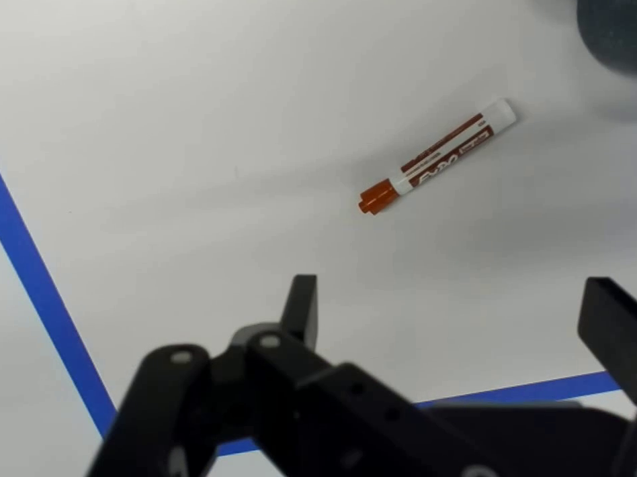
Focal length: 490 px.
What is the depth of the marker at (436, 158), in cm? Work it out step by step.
Actual size ≈ 12.1 cm
Edge pixels: (361, 209), (511, 108)
Size in pixels = √((511 − 361)² + (209 − 108)²) = 181 px
Distance from the camera = focal length × actual size ÷ size in pixels = 490 × 12.1 ÷ 181 = 32.8 cm
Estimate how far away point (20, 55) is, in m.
0.31
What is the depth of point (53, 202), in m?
0.35
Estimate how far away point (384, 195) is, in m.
0.34
